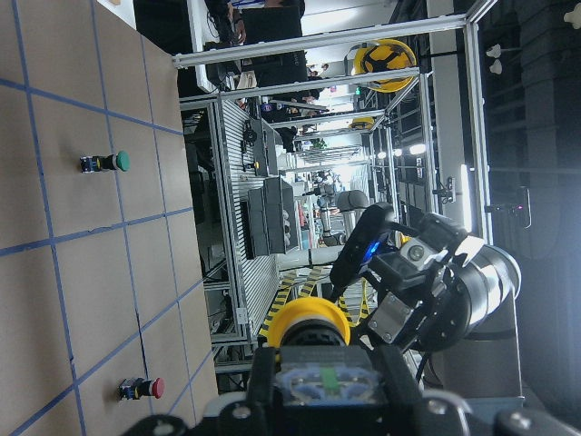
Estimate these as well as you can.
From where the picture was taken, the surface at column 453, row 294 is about 12.5 inches away.
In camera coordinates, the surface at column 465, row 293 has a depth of 12.5 inches.
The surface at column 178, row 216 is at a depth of 48.9 inches.
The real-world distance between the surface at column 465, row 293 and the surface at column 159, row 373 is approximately 34.7 inches.
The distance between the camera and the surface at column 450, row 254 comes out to 11.4 inches.
